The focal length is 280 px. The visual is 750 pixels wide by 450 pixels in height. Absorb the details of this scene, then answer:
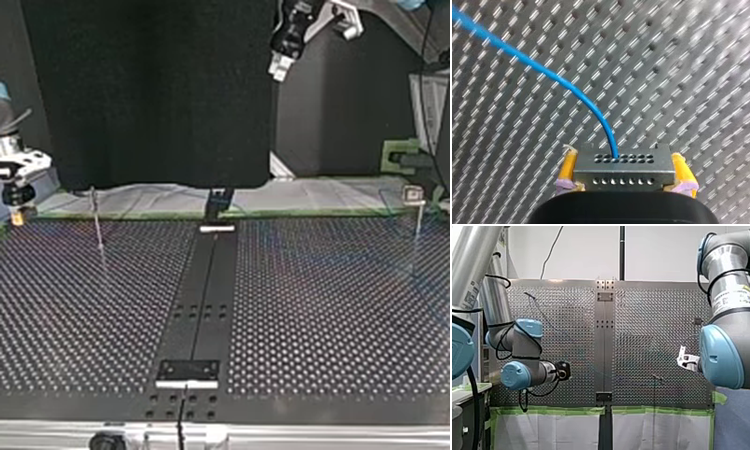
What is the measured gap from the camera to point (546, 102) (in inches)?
11.10

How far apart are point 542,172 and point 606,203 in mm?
247

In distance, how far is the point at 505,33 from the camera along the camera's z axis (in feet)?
0.85

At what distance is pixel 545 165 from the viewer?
0.31 meters

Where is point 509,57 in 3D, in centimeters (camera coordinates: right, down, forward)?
(-8.4, -5.0, 26.9)

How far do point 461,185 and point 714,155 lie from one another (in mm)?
287

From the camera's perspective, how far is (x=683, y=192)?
0.360 feet

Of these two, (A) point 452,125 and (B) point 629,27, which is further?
(A) point 452,125

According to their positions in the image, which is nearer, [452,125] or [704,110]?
[704,110]

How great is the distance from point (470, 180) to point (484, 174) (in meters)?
0.02

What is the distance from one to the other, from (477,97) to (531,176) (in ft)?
0.33

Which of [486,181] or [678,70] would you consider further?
[486,181]

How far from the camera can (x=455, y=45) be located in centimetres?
27.3

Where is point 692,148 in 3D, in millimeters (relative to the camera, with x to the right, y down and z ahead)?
(91, 36, 273)

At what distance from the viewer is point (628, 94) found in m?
0.26

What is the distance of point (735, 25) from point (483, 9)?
215mm

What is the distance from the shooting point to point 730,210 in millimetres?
294

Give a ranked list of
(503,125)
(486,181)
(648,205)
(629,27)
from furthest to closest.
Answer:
(486,181), (503,125), (629,27), (648,205)

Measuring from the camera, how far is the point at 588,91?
0.879ft

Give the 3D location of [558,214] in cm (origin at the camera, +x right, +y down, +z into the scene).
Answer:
(-1.2, 2.8, 7.8)

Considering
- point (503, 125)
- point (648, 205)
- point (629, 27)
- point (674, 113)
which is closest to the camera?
point (648, 205)

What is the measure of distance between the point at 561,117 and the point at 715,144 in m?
0.15

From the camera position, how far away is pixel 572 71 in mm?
263
